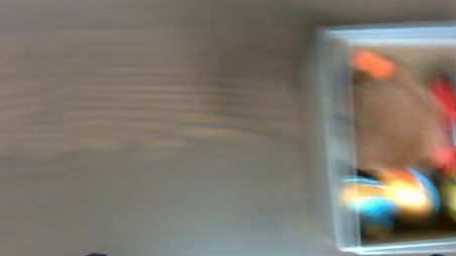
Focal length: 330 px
### Hey, how wide's the brown plush (meters)?
0.076

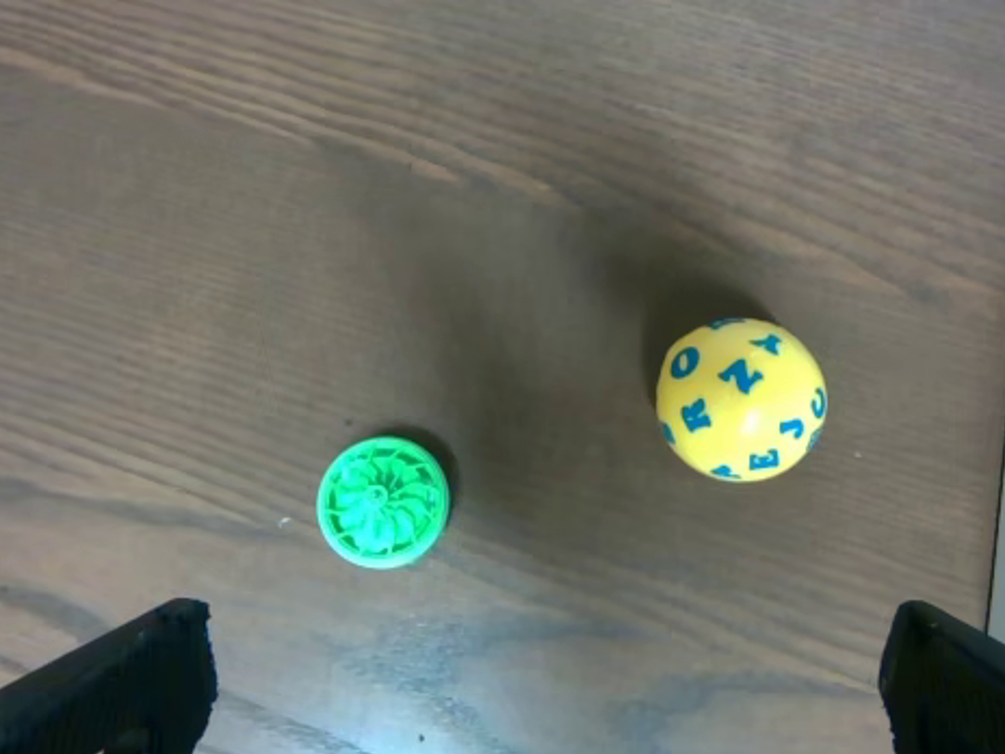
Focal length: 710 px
### Hey, how wide's the green toy (meters)?
0.052

